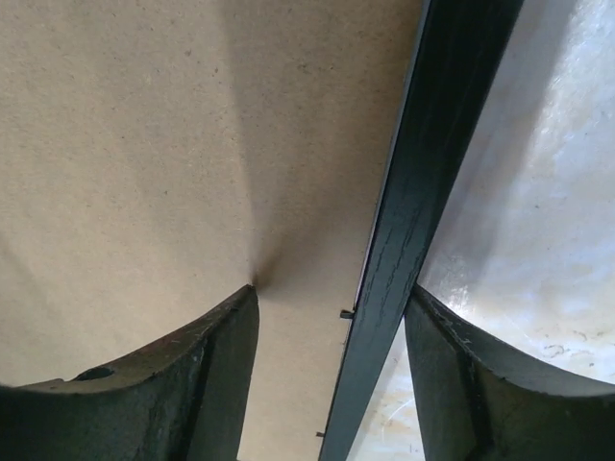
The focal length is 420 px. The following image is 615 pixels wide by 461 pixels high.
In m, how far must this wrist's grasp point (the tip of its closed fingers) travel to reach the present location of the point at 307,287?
0.010

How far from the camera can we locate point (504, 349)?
0.277 feet

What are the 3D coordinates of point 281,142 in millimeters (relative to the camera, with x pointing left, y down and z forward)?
(7, -24, 117)

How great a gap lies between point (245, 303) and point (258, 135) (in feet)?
0.160

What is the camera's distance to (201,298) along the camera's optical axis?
0.587ft

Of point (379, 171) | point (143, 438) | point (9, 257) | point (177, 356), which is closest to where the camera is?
point (143, 438)

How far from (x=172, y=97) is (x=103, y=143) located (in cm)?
3.2

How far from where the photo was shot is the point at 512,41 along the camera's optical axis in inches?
3.29

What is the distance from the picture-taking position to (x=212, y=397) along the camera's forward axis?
3.71 inches

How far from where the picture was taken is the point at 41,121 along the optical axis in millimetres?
132

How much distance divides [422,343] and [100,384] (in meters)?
0.081

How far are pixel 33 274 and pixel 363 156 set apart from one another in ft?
0.567

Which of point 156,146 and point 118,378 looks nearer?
point 118,378

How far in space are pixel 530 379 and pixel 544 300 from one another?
0.259 feet

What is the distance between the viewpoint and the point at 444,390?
90 millimetres

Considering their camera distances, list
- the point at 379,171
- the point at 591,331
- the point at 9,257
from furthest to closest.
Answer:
the point at 9,257 > the point at 591,331 > the point at 379,171

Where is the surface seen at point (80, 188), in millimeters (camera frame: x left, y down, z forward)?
(78, -14, 149)

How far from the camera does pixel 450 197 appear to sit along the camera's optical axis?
115mm

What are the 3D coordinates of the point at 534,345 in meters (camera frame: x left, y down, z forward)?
(-0.086, 0.043, 0.149)

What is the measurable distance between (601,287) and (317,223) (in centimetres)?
9.1

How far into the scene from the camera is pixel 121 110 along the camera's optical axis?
0.403 feet

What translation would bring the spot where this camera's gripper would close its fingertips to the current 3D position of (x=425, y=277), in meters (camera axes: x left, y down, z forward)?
(-0.032, -0.006, -0.009)

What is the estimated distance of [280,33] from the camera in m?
0.096

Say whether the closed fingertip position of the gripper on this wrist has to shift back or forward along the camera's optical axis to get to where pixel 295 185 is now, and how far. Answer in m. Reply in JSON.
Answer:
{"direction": "back", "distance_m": 0.024}

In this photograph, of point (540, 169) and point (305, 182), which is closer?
point (540, 169)

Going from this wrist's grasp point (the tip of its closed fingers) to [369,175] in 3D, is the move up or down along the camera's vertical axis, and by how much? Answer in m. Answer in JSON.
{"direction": "up", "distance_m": 0.037}

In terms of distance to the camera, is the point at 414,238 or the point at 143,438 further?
the point at 414,238
